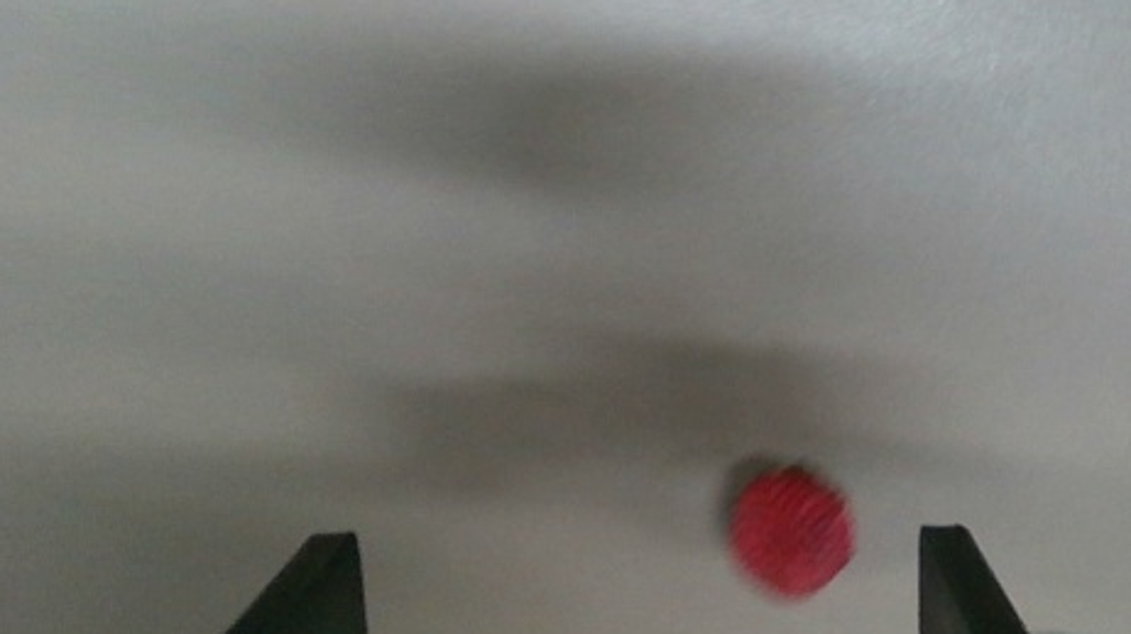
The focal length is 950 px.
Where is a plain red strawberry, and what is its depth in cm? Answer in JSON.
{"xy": [791, 527], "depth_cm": 23.7}
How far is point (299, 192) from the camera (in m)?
0.239
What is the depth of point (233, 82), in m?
0.234
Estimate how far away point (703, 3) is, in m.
0.230
